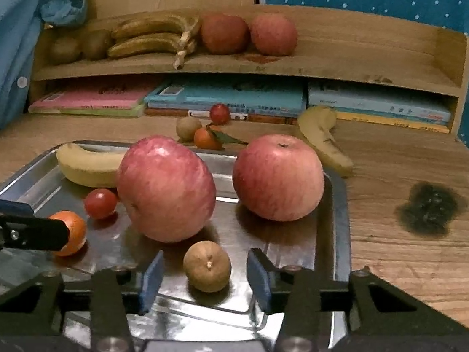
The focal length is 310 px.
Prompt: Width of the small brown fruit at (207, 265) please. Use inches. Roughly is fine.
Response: around 1 inch

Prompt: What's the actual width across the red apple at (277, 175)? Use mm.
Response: around 64 millimetres

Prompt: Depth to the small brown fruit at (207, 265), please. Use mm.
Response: around 166 millimetres

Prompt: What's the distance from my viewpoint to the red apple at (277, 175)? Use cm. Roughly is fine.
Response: around 20 centimetres

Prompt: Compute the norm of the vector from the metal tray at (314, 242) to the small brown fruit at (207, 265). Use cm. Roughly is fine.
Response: around 8 centimetres

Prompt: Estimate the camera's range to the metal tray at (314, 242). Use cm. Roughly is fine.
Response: around 20 centimetres

